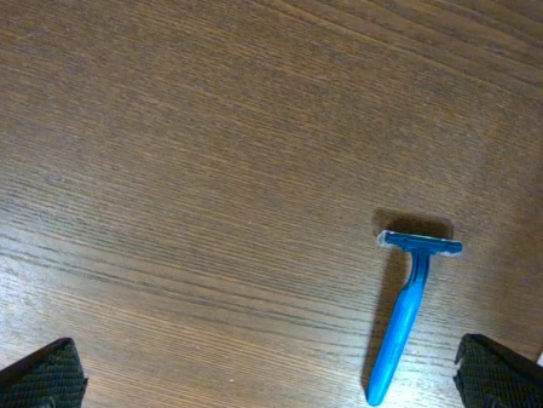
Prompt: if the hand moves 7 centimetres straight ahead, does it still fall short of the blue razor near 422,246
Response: yes

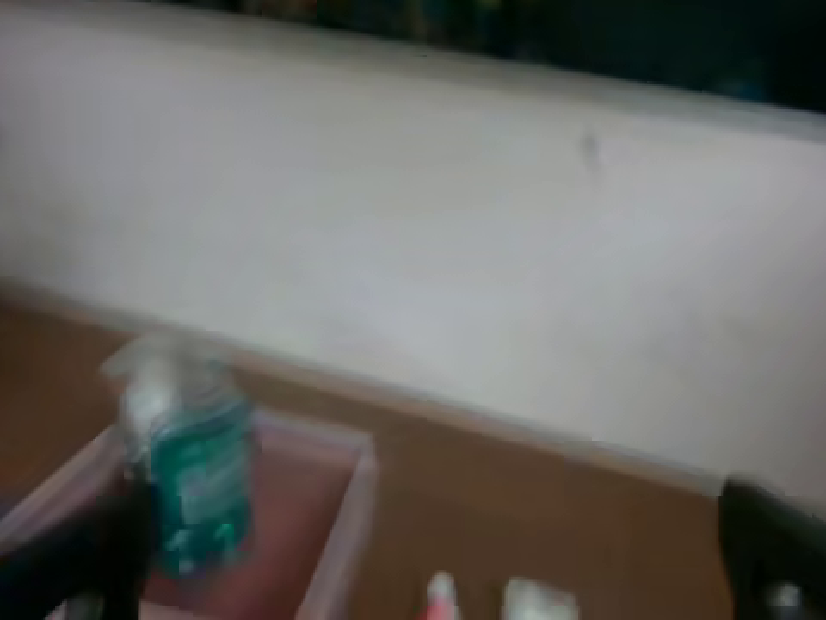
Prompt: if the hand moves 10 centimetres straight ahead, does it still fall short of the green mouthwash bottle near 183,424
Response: yes

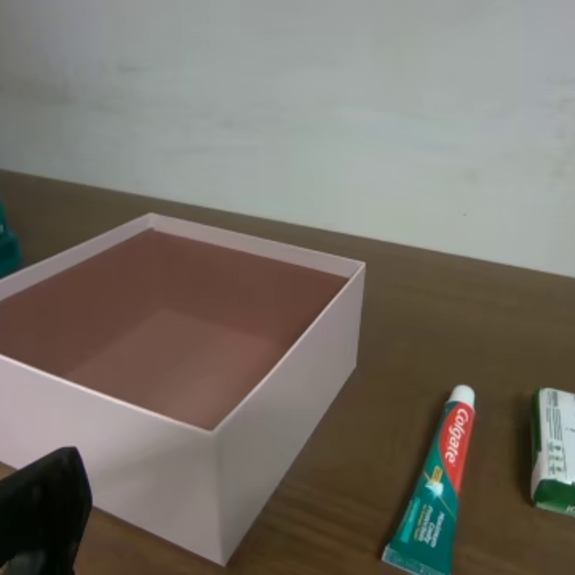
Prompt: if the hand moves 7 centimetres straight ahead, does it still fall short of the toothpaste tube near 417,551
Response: yes

